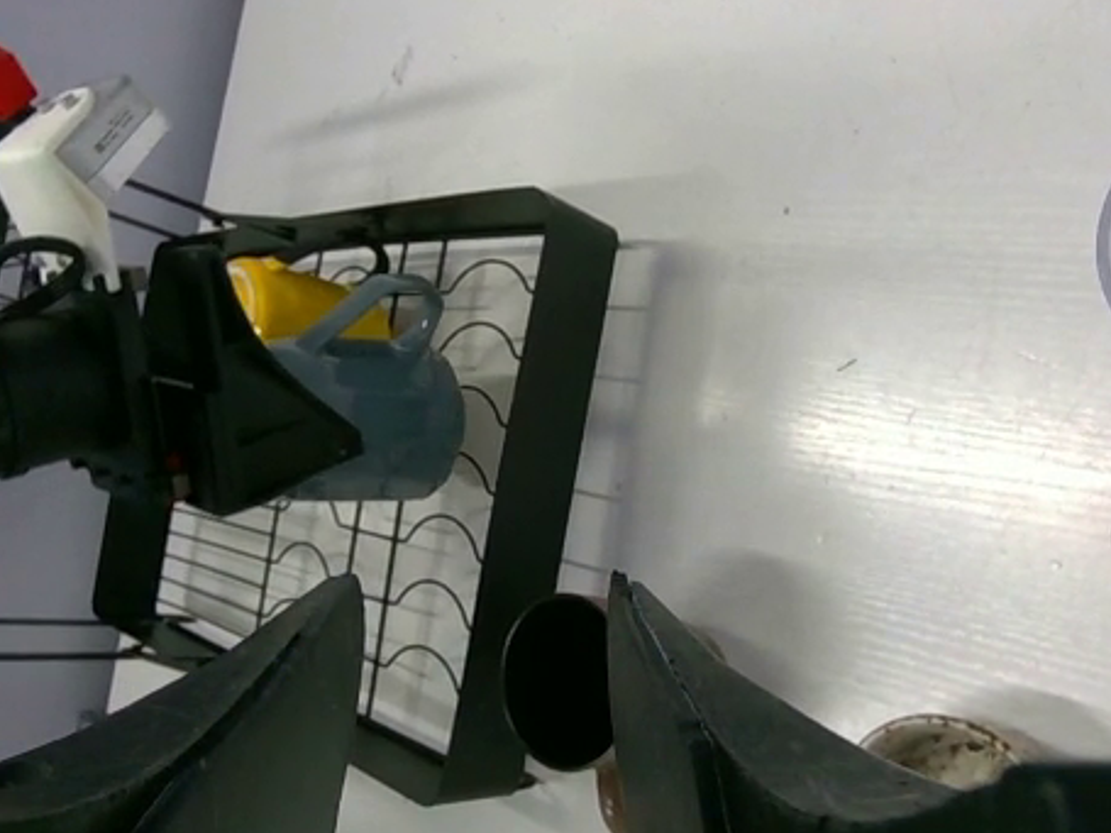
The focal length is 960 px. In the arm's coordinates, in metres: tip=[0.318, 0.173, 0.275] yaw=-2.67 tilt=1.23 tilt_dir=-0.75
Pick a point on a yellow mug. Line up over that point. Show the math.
Yellow mug: pixel (286, 301)
Where the gripper would land: (1034, 646)
Gap right in the picture ≈ -0.321 m
Gap up in the picture ≈ 0.189 m
Picture right, in the arm's axes = (cos(yaw), sin(yaw)) = (cos(-2.67), sin(-2.67)) = (-0.891, -0.454)
Picture up, in the arm's axes = (-sin(yaw), cos(yaw)) = (0.454, -0.891)
Move = gap right × picture right + gap up × picture up = -0.321 × (-0.891, -0.454) + 0.189 × (0.454, -0.891) = (0.372, -0.023) m
Target = tip + move = (0.318, 0.173) + (0.372, -0.023) = (0.690, 0.150) m
Length of the move = √(0.372² + (-0.023)²) = 0.373 m
Already lined up (within 0.02 m)? 0.373 ≥ 0.02, so no
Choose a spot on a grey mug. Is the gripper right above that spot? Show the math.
Grey mug: pixel (394, 389)
Where the gripper would land: (1034, 646)
Gap right in the picture ≈ -0.238 m
Gap up in the picture ≈ 0.124 m
Picture right, in the arm's axes = (cos(yaw), sin(yaw)) = (cos(-2.67), sin(-2.67)) = (-0.891, -0.454)
Picture up, in the arm's axes = (-sin(yaw), cos(yaw)) = (0.454, -0.891)
Move = gap right × picture right + gap up × picture up = -0.238 × (-0.891, -0.454) + 0.124 × (0.454, -0.891) = (0.268, -0.002) m
Target = tip + move = (0.318, 0.173) + (0.268, -0.002) = (0.586, 0.171) m
Length of the move = √(0.268² + (-0.002)²) = 0.268 m
Lined up (within 0.02 m)? 0.268 ≥ 0.02, so no
